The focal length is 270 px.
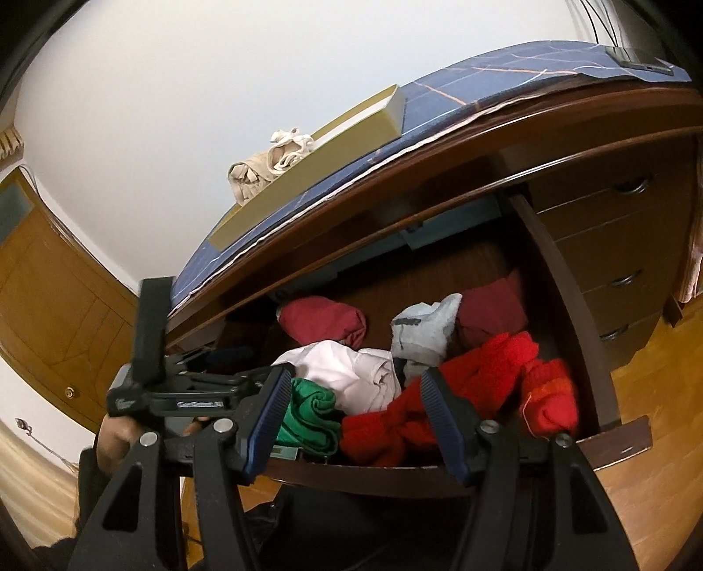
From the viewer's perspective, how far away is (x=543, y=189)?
185 mm

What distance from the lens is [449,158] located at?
0.491 ft

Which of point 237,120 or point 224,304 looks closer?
point 224,304

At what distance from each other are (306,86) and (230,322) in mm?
625

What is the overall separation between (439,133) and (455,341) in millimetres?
160

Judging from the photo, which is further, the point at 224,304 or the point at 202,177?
the point at 202,177

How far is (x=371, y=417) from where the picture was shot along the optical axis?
0.632ft

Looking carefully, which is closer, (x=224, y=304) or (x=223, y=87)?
(x=224, y=304)

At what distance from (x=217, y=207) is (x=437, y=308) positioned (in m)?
0.928

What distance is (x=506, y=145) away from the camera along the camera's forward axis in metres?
0.132

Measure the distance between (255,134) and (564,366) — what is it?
0.864 metres

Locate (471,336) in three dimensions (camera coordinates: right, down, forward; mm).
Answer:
(96, 28, 202)

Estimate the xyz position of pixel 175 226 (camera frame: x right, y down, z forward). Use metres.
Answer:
(-0.740, -0.316, 0.951)

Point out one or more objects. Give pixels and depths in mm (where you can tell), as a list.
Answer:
- green garment [312,413]: 192 mm
- tan box [317,163]
- open wooden drawer [567,281]
- red fuzzy garment [475,387]: 163 mm

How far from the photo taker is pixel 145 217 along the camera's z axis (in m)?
0.906

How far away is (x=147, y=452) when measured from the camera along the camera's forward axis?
53mm

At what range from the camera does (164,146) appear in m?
0.665

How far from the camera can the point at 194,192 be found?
32.38 inches
